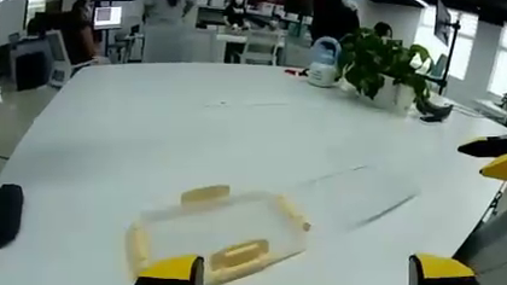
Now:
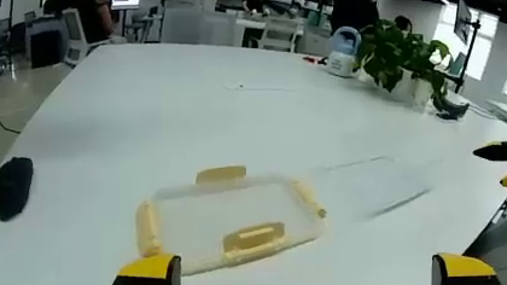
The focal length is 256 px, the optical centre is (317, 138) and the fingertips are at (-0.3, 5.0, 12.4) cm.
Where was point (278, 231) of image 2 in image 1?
[263, 247]
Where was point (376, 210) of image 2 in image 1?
[361, 219]
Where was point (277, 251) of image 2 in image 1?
[264, 267]
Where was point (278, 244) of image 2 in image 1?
[264, 260]
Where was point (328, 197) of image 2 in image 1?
[313, 210]
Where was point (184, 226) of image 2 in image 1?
[172, 247]
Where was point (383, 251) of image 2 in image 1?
[370, 259]
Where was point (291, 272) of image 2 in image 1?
out of view
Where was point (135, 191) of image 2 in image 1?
[122, 213]
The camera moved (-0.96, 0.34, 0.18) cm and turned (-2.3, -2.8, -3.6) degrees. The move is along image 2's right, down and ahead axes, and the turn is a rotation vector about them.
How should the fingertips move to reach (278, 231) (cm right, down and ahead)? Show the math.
Match in image 1: (263, 247)
Lens distortion: small
Corrected for the turn = (263, 247) rotated by (2.3, 2.8, 3.6) degrees = (270, 231)
Disparity in x = 270 - 278 = -8 px, too small to triangulate
Depth by eye: about 22.8 cm
Right of the camera: about -3.7 cm
Down from the camera: about 8.7 cm
Offset = (right, down, depth) - fingertips = (-3.7, 8.7, 22.8) - (-0.3, 5.0, 12.4) = (-3.4, 3.7, 10.4) cm
Between the fingers? no
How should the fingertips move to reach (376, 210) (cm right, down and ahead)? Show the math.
Match in image 1: (361, 219)
Lens distortion: small
Corrected for the turn = (361, 219) rotated by (2.3, 2.8, 3.6) degrees = (369, 211)
Disparity in x = 369 - 376 = -7 px, too small to triangulate
Depth by eye: about 32.3 cm
Right of the camera: about 7.7 cm
Down from the camera: about 9.5 cm
Offset = (right, down, depth) - fingertips = (7.7, 9.5, 32.3) - (-0.3, 5.0, 12.4) = (8.0, 4.5, 19.9) cm
Between the fingers? no
